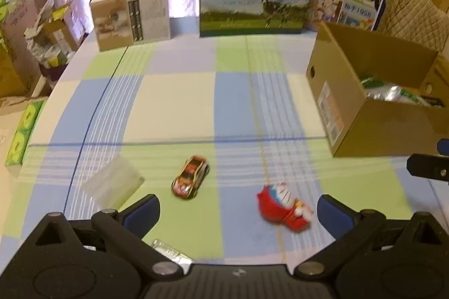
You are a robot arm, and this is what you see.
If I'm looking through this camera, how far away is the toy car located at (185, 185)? 30.5cm
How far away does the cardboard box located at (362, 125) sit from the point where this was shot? 31.2cm
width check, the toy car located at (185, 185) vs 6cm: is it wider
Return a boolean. false
